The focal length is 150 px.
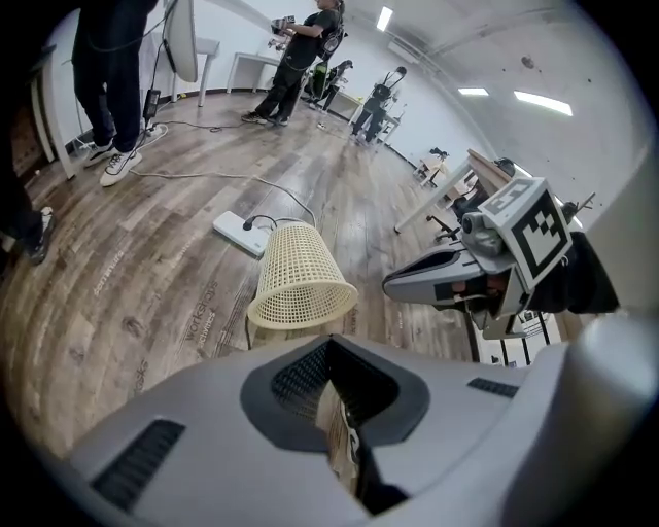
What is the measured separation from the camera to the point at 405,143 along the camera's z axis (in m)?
4.208

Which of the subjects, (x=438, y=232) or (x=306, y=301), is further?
(x=438, y=232)

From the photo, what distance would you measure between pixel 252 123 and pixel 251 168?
98.8cm

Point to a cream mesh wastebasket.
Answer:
(299, 274)

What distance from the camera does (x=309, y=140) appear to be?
1449 mm

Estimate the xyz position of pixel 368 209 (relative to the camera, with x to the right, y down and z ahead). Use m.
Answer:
(0.296, -0.374, 1.112)

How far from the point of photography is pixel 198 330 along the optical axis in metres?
0.331

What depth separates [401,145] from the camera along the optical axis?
14.131ft

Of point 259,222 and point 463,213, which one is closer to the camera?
point 259,222

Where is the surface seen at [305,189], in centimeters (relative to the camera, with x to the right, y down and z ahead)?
(-14.2, -42.1, 88.7)

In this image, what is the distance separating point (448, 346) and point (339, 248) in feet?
3.006

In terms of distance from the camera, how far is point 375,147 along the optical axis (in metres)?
3.219

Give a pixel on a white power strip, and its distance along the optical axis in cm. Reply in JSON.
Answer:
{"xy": [239, 232], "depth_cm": 51.7}

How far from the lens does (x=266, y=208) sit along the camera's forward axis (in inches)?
26.46

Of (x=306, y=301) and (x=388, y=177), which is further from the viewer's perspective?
(x=388, y=177)

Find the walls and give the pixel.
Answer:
[438, 115]

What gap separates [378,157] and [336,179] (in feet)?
6.853

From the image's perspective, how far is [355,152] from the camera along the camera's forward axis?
1.979 meters

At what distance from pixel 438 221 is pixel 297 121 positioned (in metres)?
2.357

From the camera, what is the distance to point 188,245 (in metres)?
0.426
